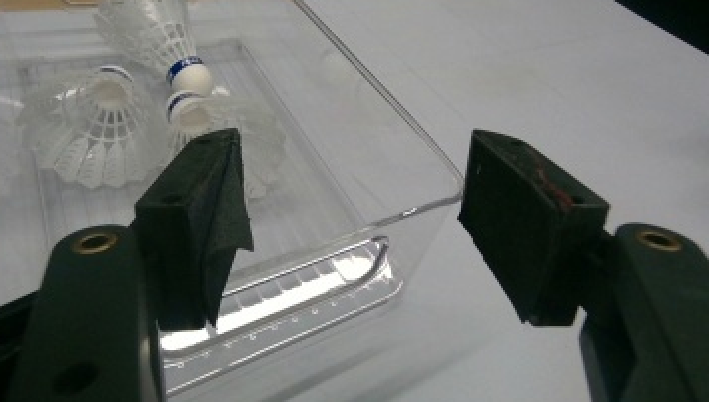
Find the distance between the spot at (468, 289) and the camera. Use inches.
9.2 in
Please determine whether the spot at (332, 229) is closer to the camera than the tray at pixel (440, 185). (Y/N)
N
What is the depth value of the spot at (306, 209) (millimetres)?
245 mm
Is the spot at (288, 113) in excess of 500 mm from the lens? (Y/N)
N
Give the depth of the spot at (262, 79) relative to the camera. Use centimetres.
31.8 cm
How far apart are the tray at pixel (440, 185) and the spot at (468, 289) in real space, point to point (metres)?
0.078 m
